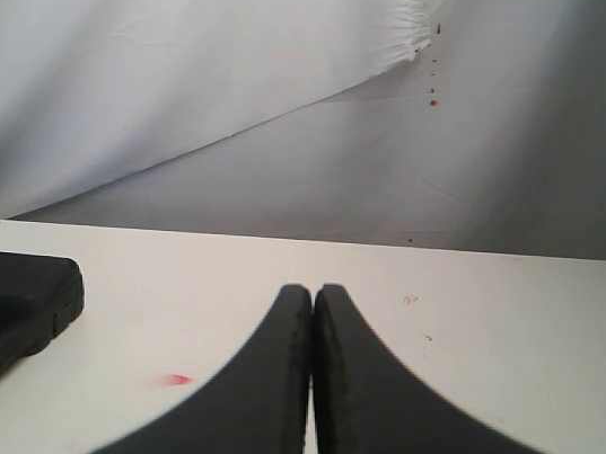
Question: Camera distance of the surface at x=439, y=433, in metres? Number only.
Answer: 0.063

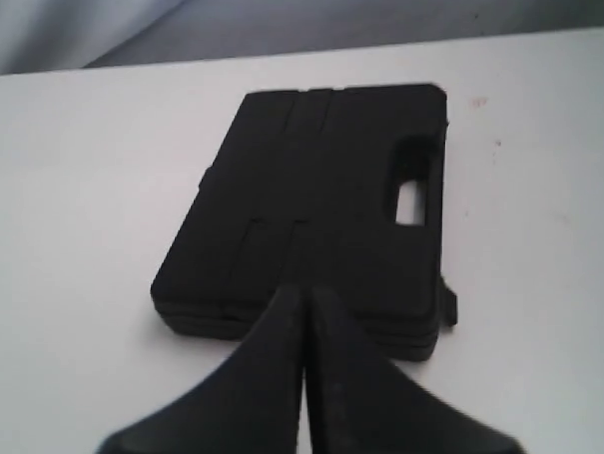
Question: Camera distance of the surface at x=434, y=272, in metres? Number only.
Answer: 0.347

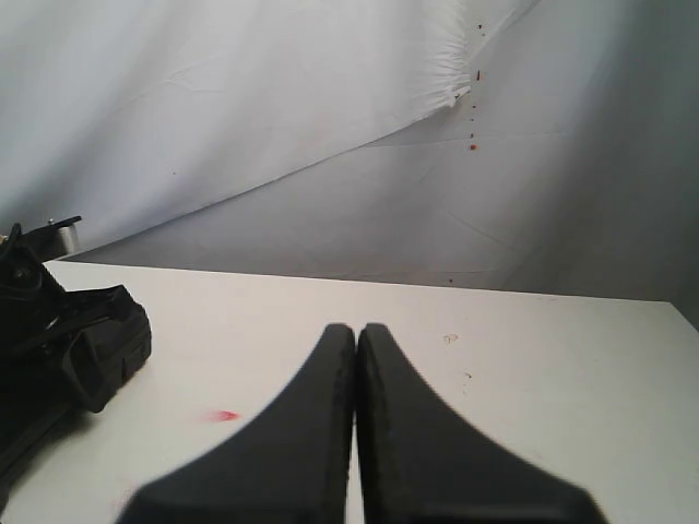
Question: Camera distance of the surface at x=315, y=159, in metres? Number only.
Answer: 0.918

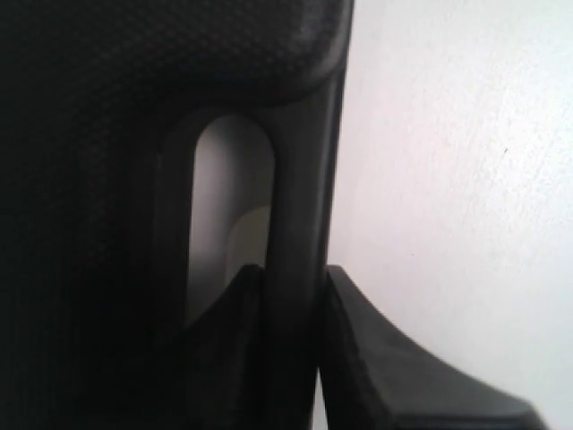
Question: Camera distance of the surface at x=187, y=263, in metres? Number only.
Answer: 0.132

